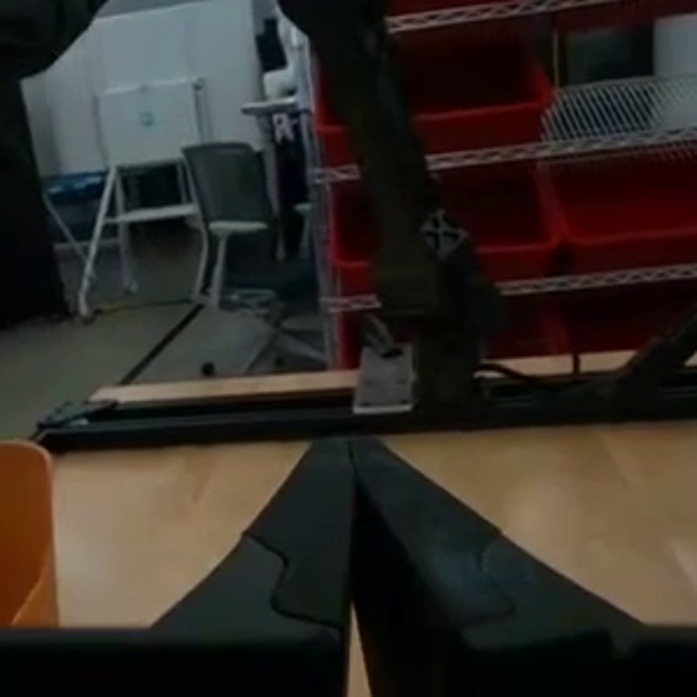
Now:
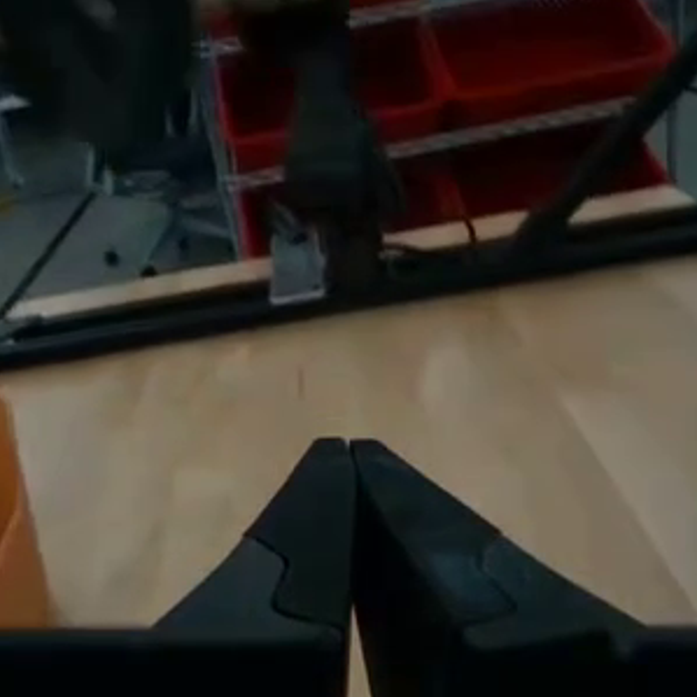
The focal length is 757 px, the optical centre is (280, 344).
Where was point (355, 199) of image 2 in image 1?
[453, 310]
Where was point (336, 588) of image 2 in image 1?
on the gripper
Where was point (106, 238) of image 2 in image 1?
[206, 349]
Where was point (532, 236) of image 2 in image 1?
[643, 369]
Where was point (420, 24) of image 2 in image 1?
[537, 168]
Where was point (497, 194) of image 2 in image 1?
[608, 335]
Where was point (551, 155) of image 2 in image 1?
[667, 308]
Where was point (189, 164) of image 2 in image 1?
[296, 288]
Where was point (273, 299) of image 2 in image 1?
[356, 409]
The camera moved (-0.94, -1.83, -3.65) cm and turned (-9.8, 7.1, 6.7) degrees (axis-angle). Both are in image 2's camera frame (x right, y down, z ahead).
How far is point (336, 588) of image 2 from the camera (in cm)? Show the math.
In image 1: it moves with the camera, so can't triangulate
Depth ≈ 6.2 cm
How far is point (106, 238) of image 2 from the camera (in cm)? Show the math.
In image 1: (206, 349)
Lens distortion: small
Corrected for the turn = (206, 349) rotated by (9.8, -7.1, -6.7) degrees = (101, 232)
Shift in y = 232 - 238 = -6 px, too small to triangulate
Depth ≈ 364.3 cm
